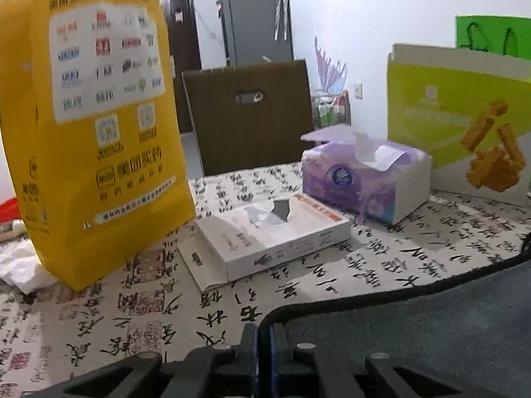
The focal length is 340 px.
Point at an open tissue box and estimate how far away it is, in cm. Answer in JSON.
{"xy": [368, 184], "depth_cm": 33.9}
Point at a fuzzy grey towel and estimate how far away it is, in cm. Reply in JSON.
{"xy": [470, 332], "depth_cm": 20.1}
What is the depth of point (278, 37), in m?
2.51
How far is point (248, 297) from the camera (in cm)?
27.1
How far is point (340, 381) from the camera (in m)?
0.08
